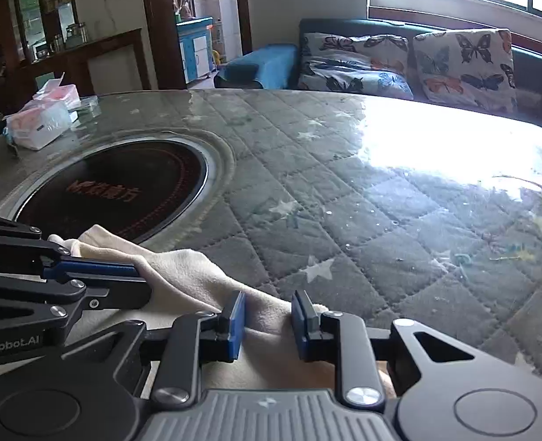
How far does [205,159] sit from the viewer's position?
344 millimetres

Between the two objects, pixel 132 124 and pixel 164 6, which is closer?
pixel 132 124

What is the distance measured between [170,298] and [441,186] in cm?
24.8

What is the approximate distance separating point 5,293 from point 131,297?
76 millimetres

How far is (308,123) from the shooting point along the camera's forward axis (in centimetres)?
39.9

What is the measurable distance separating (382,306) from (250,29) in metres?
2.23

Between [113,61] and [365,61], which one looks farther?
[113,61]

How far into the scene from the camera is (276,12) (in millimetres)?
1820

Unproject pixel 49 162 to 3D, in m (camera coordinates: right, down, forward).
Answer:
(-0.330, -0.088, 0.399)

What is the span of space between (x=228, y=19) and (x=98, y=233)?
4.64m

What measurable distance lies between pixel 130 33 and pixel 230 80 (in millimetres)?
1525

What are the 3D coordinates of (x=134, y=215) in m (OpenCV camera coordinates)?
(-0.122, -0.005, 0.274)

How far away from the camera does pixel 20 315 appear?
98 millimetres

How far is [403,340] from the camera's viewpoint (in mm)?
79

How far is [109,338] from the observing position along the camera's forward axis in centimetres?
7.8

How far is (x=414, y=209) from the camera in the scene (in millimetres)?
247

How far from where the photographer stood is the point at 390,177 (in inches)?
11.31

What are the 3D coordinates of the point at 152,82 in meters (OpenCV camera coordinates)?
(-1.000, -1.172, 2.457)

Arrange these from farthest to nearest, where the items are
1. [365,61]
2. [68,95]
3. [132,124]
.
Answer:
[365,61] > [68,95] > [132,124]

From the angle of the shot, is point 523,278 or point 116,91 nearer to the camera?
point 523,278

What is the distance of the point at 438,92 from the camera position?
1494 millimetres

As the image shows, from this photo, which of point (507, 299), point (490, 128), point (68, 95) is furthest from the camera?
point (68, 95)

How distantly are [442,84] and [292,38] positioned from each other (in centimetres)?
99.4
